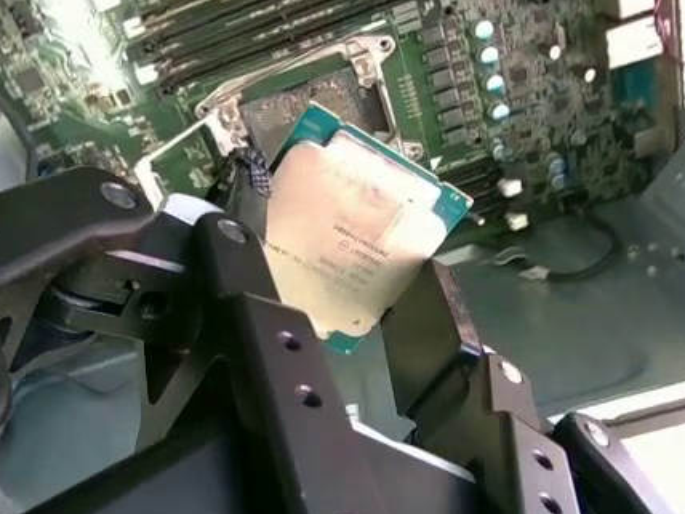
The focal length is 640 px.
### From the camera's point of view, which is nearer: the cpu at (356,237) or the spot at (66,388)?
The cpu at (356,237).

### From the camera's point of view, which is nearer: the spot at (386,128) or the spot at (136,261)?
The spot at (136,261).

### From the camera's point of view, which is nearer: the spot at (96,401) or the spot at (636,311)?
The spot at (636,311).

